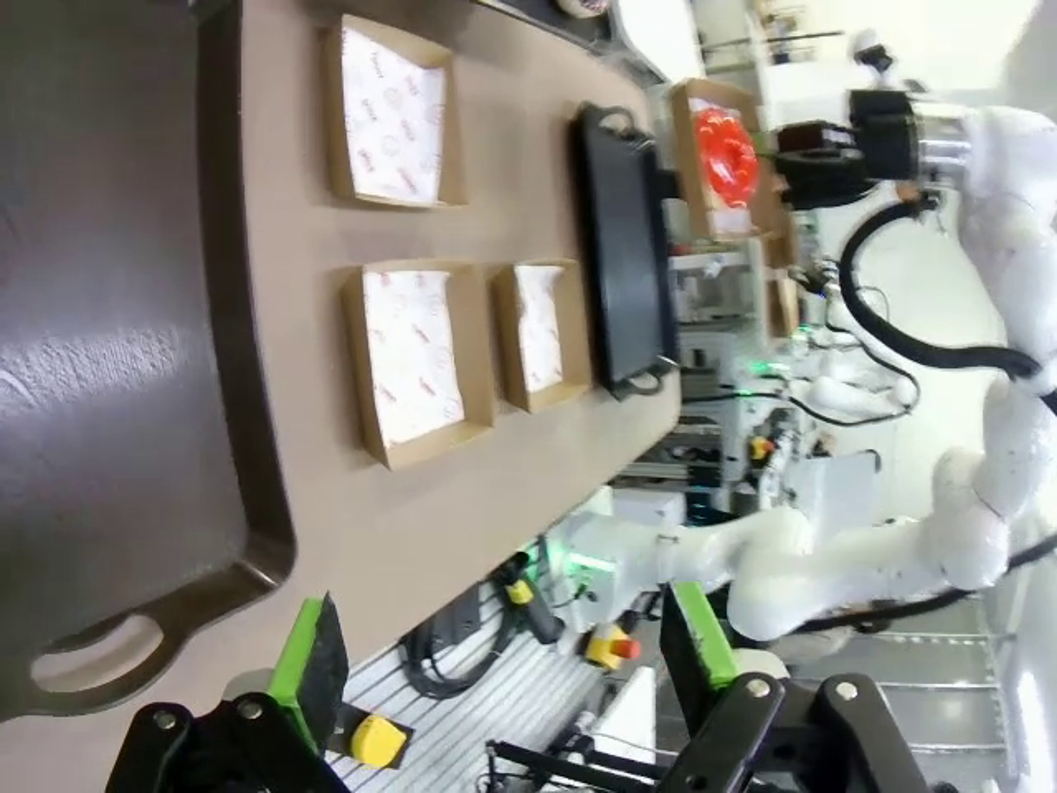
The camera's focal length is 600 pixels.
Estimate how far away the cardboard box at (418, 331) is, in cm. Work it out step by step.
Physical size ≈ 15.3 cm
Opposite edges: (410, 262), (434, 455)
Apparent size = √((434 − 410)² + (455 − 262)²) = 194 px
Depth = focal length × physical size / apparent size = 600 × 15.3 / 194 = 47.3 cm
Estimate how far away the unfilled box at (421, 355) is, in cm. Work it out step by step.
Physical size ≈ 15.3 cm
Opposite edges: (410, 262), (434, 455)
Apparent size = √((434 − 410)² + (455 − 262)²) = 194 px
Depth = focal length × physical size / apparent size = 600 × 15.3 / 194 = 47.3 cm
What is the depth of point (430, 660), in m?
0.691
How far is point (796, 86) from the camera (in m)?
3.685
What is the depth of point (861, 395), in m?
2.269
